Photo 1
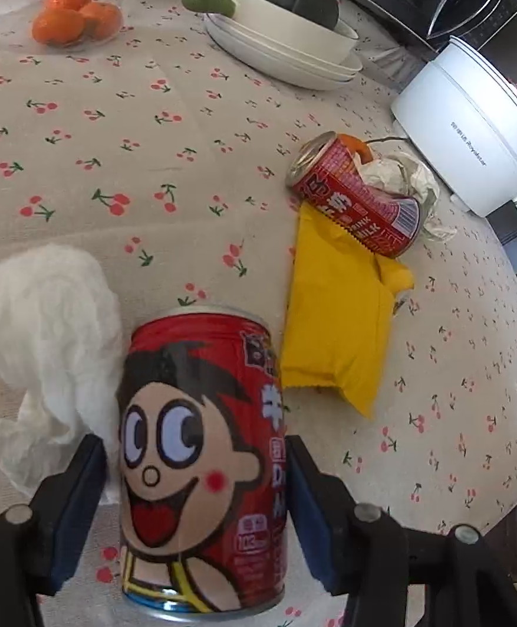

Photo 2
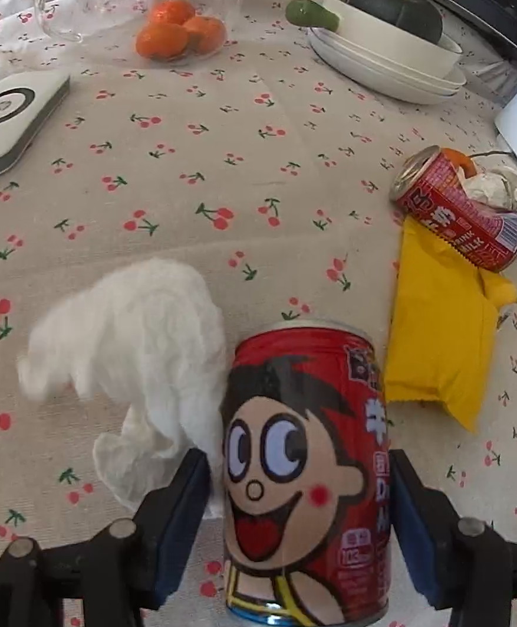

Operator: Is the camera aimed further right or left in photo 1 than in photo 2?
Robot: right
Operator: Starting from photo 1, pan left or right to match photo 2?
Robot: left
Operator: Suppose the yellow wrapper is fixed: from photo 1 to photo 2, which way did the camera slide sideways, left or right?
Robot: left
